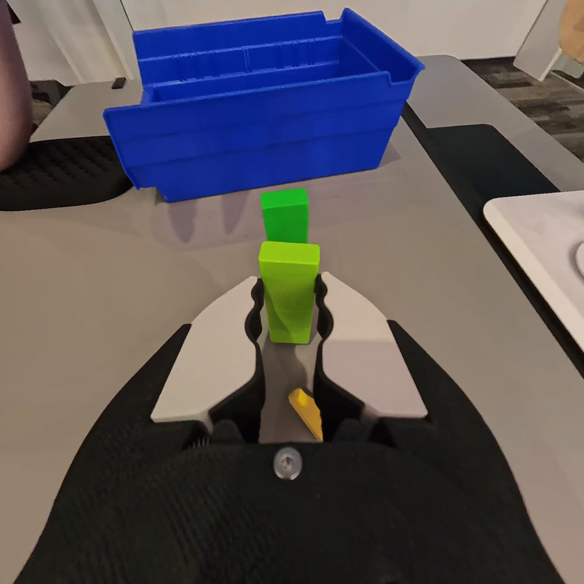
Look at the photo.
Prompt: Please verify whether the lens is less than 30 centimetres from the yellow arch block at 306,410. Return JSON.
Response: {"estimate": true}

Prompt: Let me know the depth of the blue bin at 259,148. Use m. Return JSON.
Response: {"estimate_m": 0.253}

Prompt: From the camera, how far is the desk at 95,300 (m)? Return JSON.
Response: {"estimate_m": 0.223}

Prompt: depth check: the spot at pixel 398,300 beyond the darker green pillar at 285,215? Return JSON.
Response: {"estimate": true}

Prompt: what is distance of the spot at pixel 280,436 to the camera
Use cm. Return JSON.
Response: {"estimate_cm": 16.4}

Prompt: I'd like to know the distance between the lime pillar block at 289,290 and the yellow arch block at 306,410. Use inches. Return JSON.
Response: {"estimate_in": 3.2}

